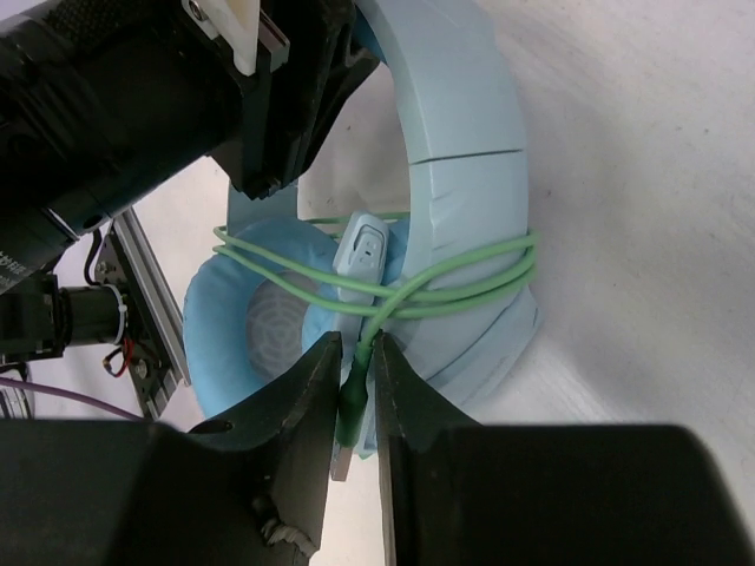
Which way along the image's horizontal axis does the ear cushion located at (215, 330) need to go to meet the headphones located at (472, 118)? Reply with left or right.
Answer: right
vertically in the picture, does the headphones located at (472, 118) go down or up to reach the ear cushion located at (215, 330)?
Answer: down
